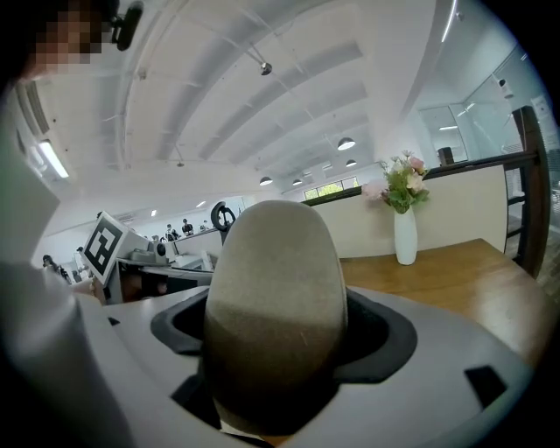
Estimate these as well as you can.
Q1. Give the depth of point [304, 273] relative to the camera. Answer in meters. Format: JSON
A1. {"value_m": 0.07}

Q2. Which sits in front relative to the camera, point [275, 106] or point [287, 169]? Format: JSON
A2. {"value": "point [275, 106]"}

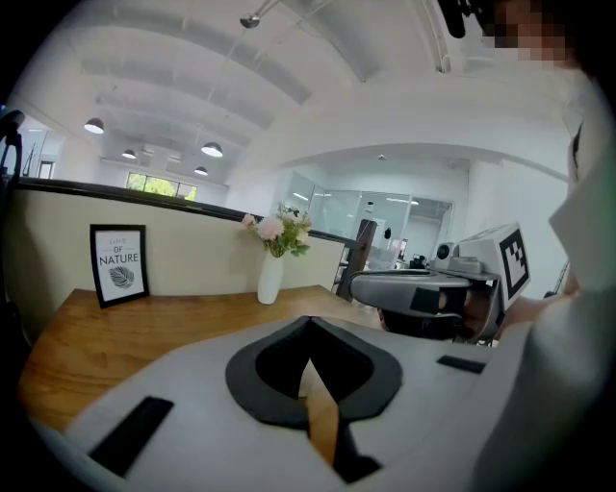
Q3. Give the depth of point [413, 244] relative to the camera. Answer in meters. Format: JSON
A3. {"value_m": 3.67}

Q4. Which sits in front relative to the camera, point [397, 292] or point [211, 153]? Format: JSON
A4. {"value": "point [397, 292]"}

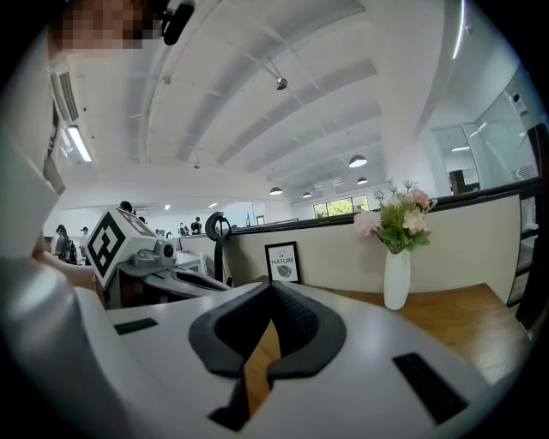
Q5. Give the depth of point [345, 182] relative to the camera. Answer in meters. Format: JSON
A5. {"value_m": 5.13}

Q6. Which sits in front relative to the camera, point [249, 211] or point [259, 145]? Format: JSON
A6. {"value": "point [259, 145]"}

